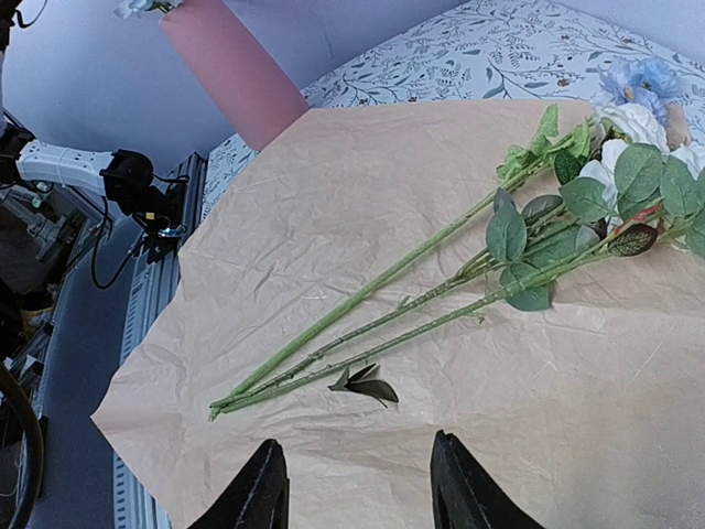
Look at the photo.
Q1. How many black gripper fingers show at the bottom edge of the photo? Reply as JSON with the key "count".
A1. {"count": 2}

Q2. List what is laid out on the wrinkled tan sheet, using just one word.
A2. Flowers

Q3. fingertips to the loose leaf at <369, 385> under 300 mm?
A3. Yes.

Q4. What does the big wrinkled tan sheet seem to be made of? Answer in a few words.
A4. Brown wrapping paper

Q5. Ignoring left-right and up-down, how far ahead of the fingers along the gripper's axis is the stems at <441, 289>? No need to be exact.
A5. Roughly 182 mm.

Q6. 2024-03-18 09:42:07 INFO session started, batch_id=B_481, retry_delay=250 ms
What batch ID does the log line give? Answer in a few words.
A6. B_481

